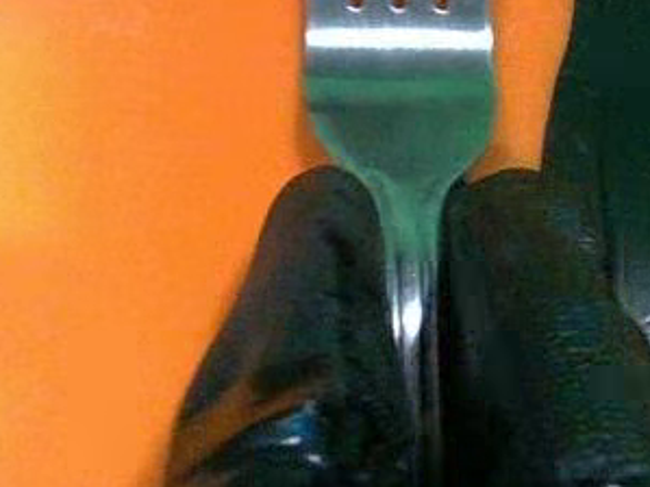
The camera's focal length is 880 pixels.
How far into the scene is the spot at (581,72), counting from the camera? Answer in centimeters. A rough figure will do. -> Roughly 11 centimeters from the viewpoint.
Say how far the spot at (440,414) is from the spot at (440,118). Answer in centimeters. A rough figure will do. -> approx 4 centimeters
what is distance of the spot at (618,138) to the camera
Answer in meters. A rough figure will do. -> The depth is 0.10 meters.
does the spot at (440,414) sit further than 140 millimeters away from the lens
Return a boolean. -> false
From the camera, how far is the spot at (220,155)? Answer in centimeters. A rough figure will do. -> The spot at (220,155) sits about 10 centimeters away.
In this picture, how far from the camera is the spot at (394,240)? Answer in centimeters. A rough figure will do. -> 10 centimeters or so.
